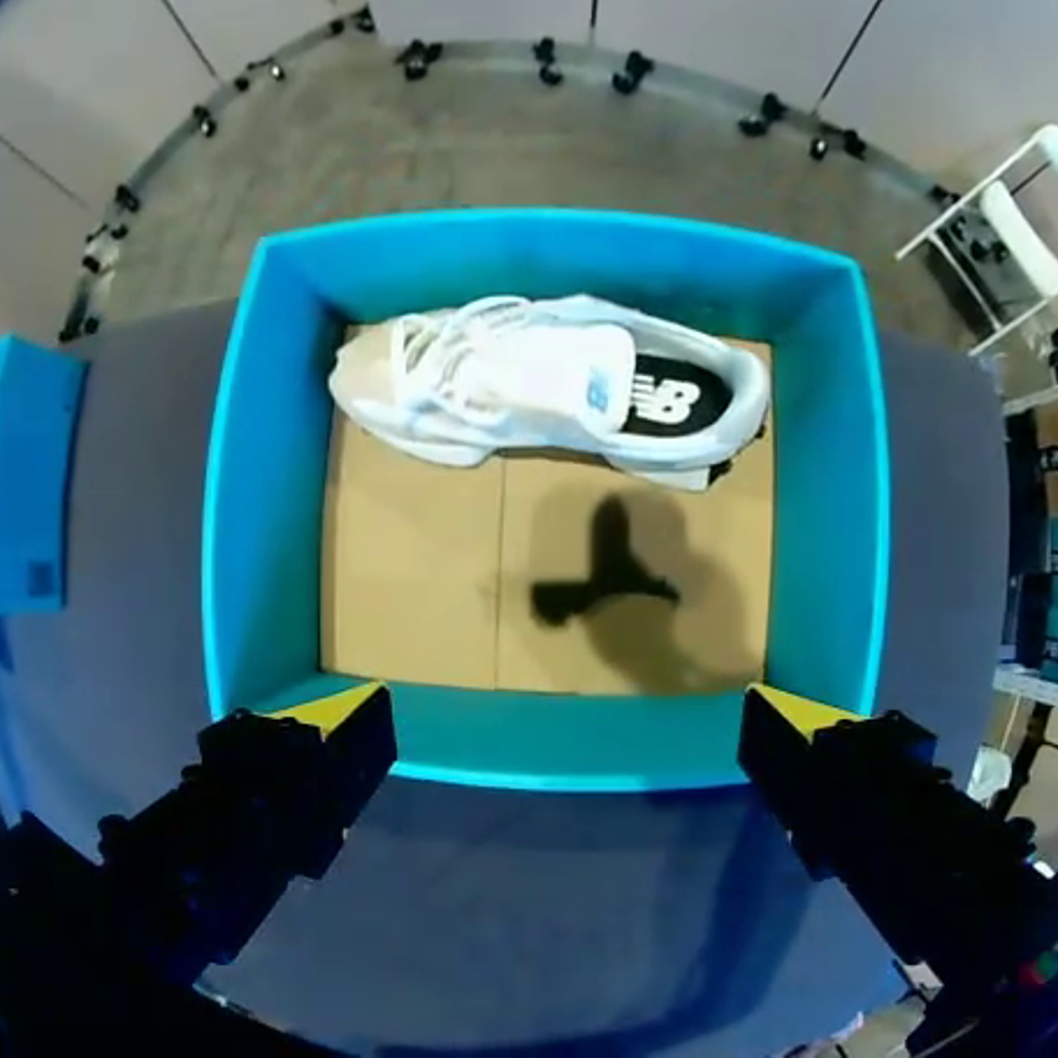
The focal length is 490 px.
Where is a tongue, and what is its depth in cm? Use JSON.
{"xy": [569, 372], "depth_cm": 26.9}
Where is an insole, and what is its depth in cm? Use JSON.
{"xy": [683, 397], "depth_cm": 31.5}
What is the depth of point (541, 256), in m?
0.268
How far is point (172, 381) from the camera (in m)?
0.358
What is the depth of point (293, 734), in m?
0.074
